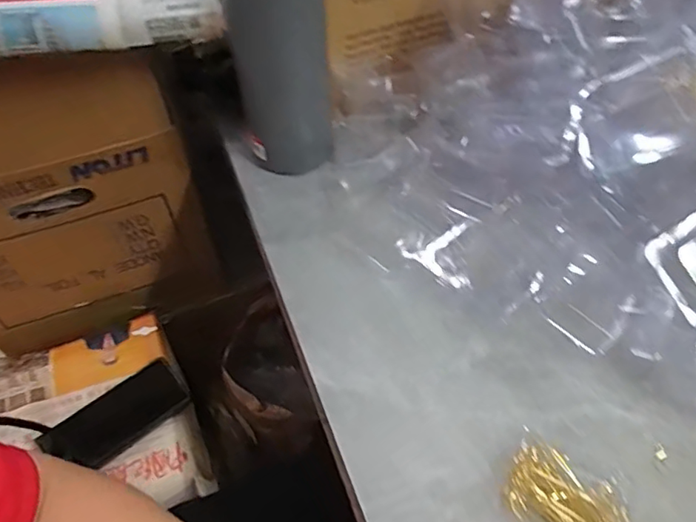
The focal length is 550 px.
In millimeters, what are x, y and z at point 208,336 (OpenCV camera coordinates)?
(-211, 115, 841)

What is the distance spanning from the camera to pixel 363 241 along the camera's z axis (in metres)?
0.488

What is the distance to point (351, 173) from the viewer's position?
1.756 feet

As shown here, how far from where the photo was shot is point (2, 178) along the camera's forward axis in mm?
585

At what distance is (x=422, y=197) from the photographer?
0.482 m

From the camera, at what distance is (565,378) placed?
398 millimetres

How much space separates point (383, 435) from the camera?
1.244ft

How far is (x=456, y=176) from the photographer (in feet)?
1.562

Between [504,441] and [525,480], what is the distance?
0.127ft

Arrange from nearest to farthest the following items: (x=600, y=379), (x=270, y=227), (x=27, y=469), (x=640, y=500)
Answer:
(x=27, y=469) → (x=640, y=500) → (x=600, y=379) → (x=270, y=227)

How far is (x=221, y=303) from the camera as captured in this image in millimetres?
865

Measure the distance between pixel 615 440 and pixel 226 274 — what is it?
2.119 ft

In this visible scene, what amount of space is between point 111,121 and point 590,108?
1.511 feet

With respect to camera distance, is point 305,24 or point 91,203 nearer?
point 305,24

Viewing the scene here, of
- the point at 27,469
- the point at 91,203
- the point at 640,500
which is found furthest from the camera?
the point at 91,203

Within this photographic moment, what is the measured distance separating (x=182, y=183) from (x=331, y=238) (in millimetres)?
272

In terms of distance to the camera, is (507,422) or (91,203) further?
(91,203)

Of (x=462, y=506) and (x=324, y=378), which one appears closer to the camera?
(x=462, y=506)

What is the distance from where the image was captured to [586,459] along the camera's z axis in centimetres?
36.0

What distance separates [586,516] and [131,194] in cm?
57.7

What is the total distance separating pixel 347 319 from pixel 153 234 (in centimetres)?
39.1

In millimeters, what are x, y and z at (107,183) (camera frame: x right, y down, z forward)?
(-278, -89, 644)

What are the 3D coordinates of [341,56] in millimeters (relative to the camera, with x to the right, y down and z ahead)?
(-6, -206, 554)
